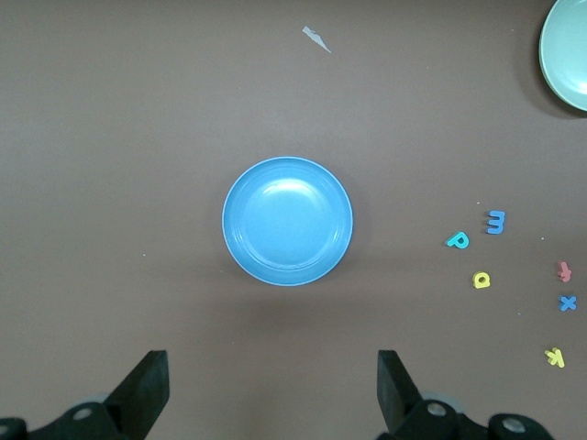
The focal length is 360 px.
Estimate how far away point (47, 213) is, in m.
0.560
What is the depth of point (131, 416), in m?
0.117
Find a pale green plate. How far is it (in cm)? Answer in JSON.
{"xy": [559, 55], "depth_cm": 53.1}
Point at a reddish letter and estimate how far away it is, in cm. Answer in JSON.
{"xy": [562, 271], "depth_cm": 56.9}
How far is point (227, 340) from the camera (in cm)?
58.4
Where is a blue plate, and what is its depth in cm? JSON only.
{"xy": [243, 256], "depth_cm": 55.2}
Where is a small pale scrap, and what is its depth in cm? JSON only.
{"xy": [316, 38], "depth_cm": 53.1}
